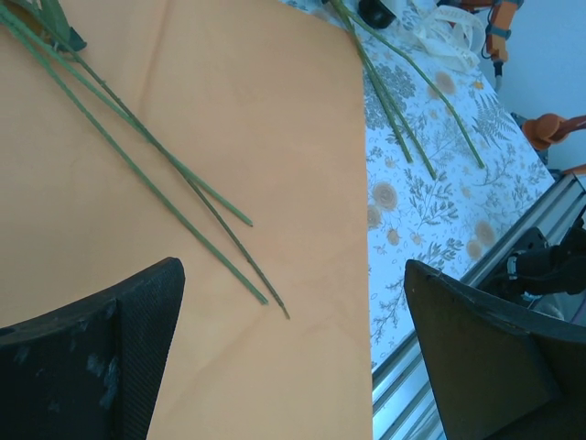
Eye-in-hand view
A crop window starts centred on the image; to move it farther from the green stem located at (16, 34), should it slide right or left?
Right.
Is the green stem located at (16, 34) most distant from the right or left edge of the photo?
Right.
